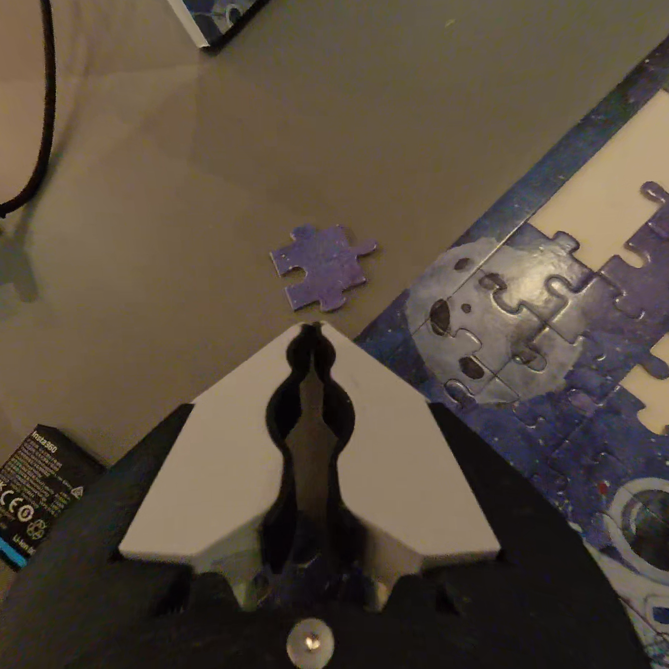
[request] Which of these two is further from the camera: the space jigsaw puzzle @ [602, 423], the spot at [187, 530]?
[reply] space jigsaw puzzle @ [602, 423]
[request] Is the black battery @ [24, 510] less than 3 in away from where the picture was taken? (Y/N)
[reply] N
[request] Could you work out the distance between the space jigsaw puzzle @ [602, 423] and the black battery @ [24, 510]? (Unit: inches) Leave out the unit.
[reply] 7.9
[request] The spot at [200, 457] is how far from the camera? (Unit: inches) Leave out the unit.
[reply] 3.1
